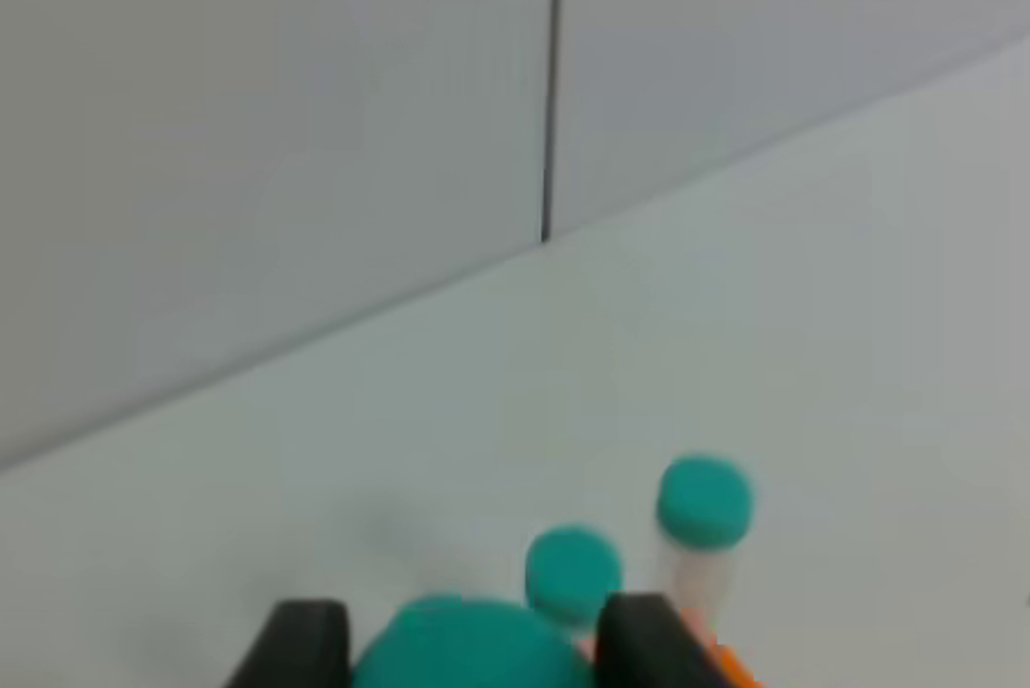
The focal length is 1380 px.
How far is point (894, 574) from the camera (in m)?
0.450
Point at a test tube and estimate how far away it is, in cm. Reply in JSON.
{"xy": [706, 499], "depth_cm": 31.6}
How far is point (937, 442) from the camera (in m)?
0.497
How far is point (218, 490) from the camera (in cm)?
47.4
